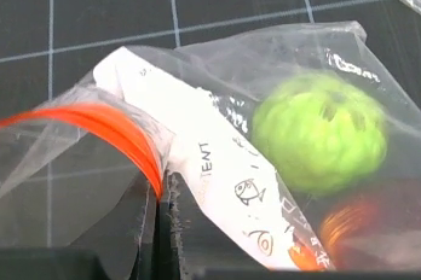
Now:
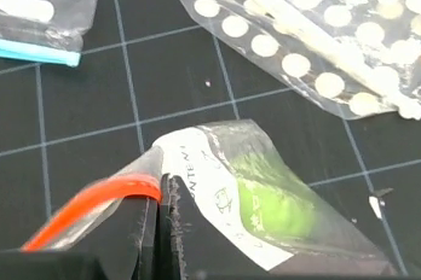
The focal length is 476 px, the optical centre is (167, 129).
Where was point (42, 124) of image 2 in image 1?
[52, 27]
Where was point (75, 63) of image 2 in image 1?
out of view
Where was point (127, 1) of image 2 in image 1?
out of view
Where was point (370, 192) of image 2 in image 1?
out of view
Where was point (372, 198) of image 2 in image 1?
out of view
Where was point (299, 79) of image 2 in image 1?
out of view
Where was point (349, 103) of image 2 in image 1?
out of view
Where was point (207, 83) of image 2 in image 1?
out of view
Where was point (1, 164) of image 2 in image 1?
out of view
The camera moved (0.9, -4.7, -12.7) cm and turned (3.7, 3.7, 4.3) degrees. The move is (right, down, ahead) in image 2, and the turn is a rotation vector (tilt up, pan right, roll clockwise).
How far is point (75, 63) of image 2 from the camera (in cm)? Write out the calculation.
Same point in image 1: out of view, so can't triangulate
Estimated depth ≈ 52.6 cm
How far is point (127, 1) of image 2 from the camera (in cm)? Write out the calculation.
Same point in image 1: out of view, so can't triangulate
Estimated depth ≈ 58.3 cm
